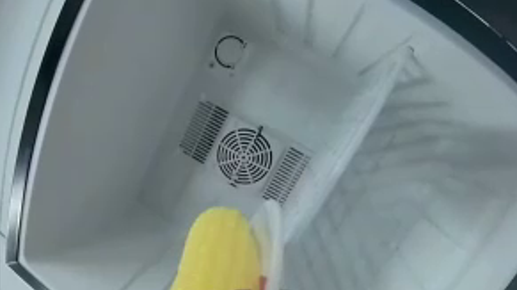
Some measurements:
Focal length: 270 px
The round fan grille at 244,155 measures 7.9 cm across.
